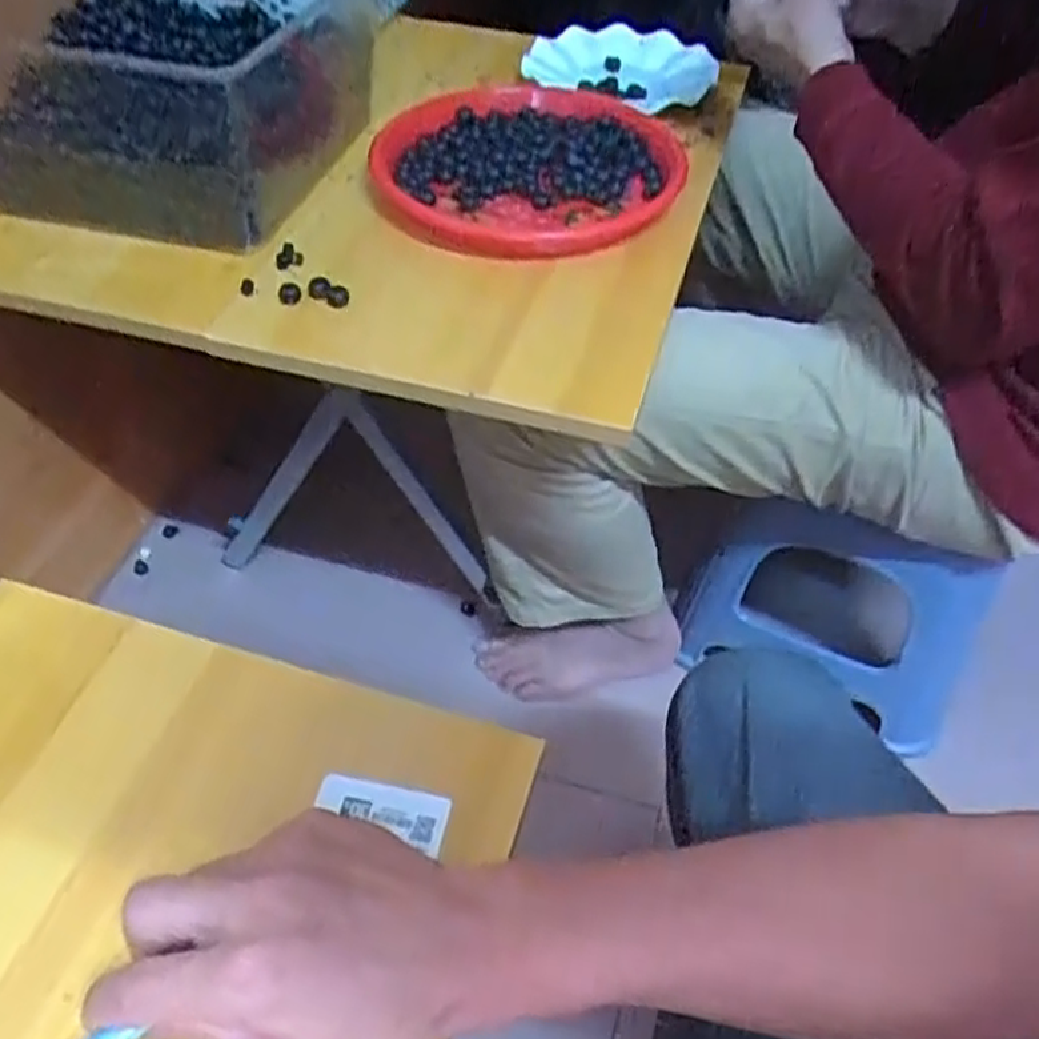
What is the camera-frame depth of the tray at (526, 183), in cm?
77.2
